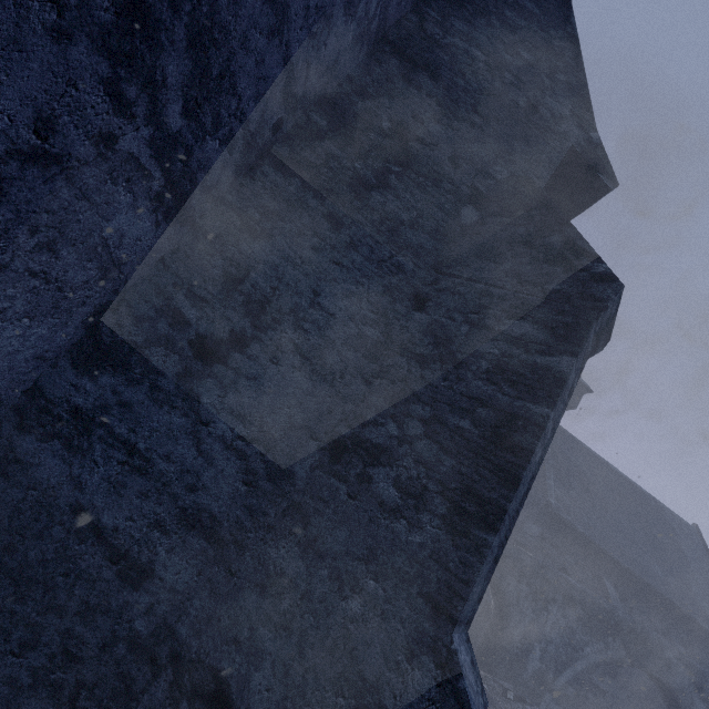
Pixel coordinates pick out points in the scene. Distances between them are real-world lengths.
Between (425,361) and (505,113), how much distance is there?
322 centimetres

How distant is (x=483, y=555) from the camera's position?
6.77 ft

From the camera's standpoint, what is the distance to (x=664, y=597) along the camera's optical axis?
55.4 feet

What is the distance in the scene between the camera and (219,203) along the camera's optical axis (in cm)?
320

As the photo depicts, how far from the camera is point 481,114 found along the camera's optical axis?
13.0ft

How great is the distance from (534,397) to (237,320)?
237cm

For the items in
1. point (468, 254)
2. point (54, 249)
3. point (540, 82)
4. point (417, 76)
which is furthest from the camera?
point (540, 82)

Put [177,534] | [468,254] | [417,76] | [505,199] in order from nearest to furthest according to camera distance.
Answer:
[177,534] → [468,254] → [505,199] → [417,76]

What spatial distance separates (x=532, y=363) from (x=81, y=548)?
11.3ft

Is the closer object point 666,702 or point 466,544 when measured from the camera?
point 466,544

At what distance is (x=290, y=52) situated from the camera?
2.76 m

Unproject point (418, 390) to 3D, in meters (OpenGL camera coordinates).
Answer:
(0.50, -0.29, -2.81)

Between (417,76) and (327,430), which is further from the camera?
(417,76)

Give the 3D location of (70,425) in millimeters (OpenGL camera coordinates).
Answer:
(-2098, -528, -2617)

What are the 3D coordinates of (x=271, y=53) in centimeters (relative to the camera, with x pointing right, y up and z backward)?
(-60, 220, -259)

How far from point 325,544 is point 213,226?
2.74 metres

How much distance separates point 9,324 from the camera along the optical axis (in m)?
2.11

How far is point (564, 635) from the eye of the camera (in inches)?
481

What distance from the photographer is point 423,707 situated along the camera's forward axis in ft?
5.90

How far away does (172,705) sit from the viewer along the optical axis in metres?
2.20

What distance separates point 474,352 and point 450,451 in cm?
82

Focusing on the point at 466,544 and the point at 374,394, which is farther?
the point at 374,394

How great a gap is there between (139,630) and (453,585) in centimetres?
216
